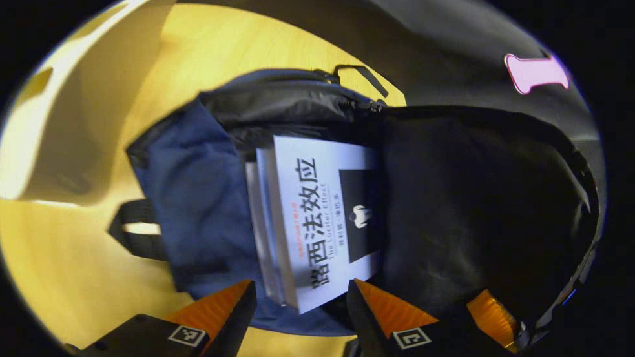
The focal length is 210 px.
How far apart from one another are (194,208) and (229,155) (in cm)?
7.3

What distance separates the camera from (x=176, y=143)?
0.559 ft

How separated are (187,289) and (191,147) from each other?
6.94 inches

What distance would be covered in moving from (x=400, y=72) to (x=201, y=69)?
42.4 cm

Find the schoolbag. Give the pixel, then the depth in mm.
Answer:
(196,192), 181 mm

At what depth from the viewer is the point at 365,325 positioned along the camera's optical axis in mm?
78

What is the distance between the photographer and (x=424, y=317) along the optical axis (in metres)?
0.068

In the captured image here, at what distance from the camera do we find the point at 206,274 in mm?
174

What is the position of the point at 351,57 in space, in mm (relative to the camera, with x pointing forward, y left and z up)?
(418, -88, 340)

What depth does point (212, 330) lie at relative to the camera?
0.055m

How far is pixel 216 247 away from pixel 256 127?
15.9 centimetres

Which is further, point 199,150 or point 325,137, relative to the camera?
point 325,137

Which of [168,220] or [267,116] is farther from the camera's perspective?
[267,116]

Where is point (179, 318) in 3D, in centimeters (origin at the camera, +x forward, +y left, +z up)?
(5.7, 6.5, -7.3)

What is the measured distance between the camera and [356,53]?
1.334 feet

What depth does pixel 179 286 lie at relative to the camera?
15.7 cm

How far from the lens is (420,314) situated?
2.84 inches
